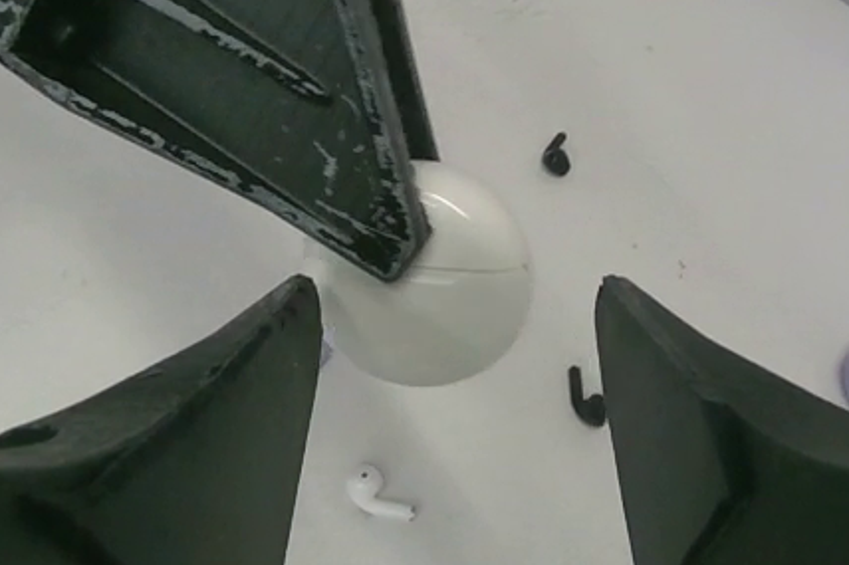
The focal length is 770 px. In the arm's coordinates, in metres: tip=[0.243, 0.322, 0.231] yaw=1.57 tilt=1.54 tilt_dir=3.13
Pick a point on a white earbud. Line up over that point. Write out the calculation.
White earbud: pixel (365, 482)
Where the gripper would land: (458, 297)
Error right in the picture ≈ -0.020 m
Error up in the picture ≈ 0.030 m, ignoring height (the point only appears below the landing spot because of the viewpoint)
Picture right, in the arm's axes = (cos(yaw), sin(yaw)) = (cos(1.57), sin(1.57)) = (0.001, 1.000)
Picture up, in the arm's axes = (-sin(yaw), cos(yaw)) = (-1.000, 0.001)
Move = error right × picture right + error up × picture up = -0.020 × (0.001, 1.000) + 0.030 × (-1.000, 0.001) = (-0.030, -0.020) m
Goal = tip + move = (0.243, 0.322) + (-0.030, -0.020) = (0.213, 0.302) m
Length of the move = √((-0.030)² + (-0.020)²) = 0.036 m
Already lined up (within 0.02 m)? 0.036 ≥ 0.02, so no
